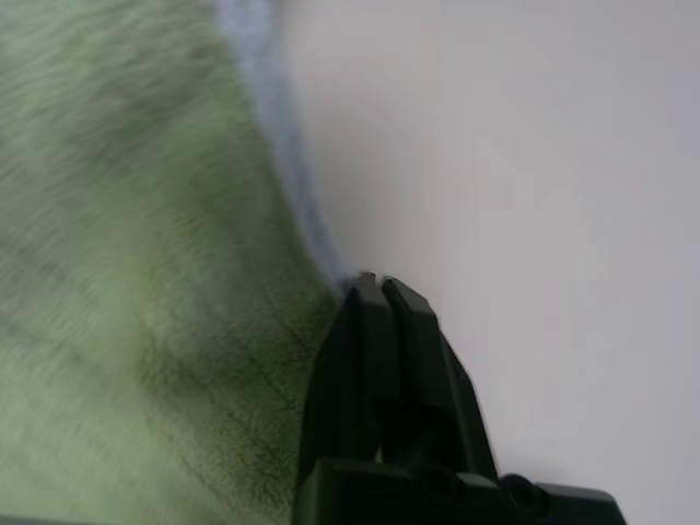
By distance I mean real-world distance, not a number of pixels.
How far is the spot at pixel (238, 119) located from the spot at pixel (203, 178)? Roughly 1.8 centimeters.
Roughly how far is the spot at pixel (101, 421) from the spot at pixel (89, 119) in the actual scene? I get 7.8 centimeters.
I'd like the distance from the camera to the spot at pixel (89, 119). Roughly 10.4 centimeters from the viewpoint.
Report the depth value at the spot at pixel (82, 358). The spot at pixel (82, 358) sits about 11.2 centimeters away.
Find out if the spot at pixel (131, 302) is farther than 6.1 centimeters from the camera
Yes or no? Yes
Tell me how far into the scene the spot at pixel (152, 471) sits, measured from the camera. The depth is 11.8 centimeters.
